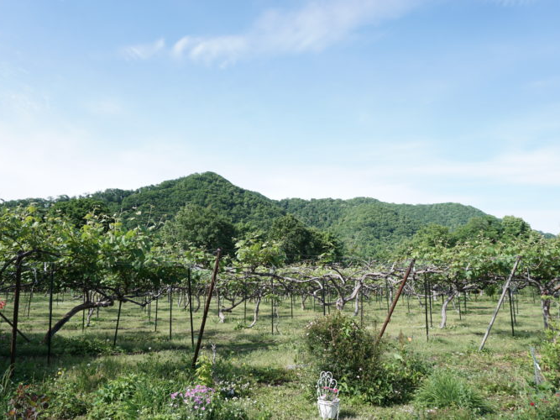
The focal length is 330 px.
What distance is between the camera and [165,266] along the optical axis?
10.1m

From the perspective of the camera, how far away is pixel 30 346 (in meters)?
9.92

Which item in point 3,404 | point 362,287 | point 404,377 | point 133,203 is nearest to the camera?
point 3,404

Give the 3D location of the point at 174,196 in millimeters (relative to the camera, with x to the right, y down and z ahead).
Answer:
(-23077, -2793, 72658)

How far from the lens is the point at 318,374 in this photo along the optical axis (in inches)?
275

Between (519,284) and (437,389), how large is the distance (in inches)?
541

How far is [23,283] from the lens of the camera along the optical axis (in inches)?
541

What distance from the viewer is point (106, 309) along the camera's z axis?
2516 cm

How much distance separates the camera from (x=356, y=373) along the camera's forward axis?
695 centimetres

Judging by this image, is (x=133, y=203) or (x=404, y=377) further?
(x=133, y=203)

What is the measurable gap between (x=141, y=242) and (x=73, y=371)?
3023 mm

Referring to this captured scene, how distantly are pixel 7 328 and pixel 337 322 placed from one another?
49.3 ft

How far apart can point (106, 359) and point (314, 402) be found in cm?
535

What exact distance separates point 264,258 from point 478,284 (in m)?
10.9

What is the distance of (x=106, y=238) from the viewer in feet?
27.0

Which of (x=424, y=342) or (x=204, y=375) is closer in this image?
(x=204, y=375)

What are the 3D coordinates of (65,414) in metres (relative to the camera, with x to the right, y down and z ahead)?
(-3.48, 3.32, 5.40)

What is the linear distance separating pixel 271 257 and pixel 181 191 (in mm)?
68500

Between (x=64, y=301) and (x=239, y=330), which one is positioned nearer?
(x=239, y=330)

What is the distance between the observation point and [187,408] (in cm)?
501

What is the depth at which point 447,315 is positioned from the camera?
22652 mm

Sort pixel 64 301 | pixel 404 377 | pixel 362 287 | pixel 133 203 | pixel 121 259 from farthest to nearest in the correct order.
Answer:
pixel 133 203 → pixel 64 301 → pixel 362 287 → pixel 121 259 → pixel 404 377

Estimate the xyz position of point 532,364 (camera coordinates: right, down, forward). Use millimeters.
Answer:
(5862, 3600, 7800)
